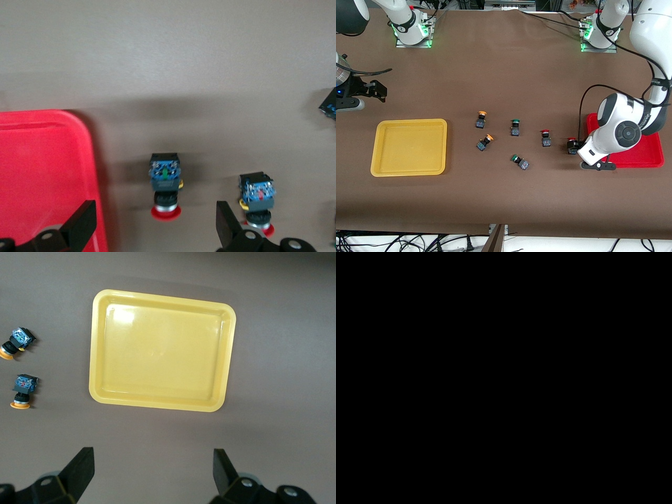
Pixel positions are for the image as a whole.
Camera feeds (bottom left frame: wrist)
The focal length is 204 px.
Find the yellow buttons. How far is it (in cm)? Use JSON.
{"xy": [16, 341], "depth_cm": 45.9}
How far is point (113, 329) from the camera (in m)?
0.493
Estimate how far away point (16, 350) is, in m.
0.472
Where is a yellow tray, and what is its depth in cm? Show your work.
Location: (163, 348)
Edge pixels: (91, 344), (230, 360)
Apparent size = sqrt((230 - 91)**2 + (360 - 344)**2) = 140 px
Real size ~ 33.2 cm
Distance from the camera = focal length * real size / apparent size = 204 * 33.2 / 140 = 48.4 cm
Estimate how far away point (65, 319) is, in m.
0.485
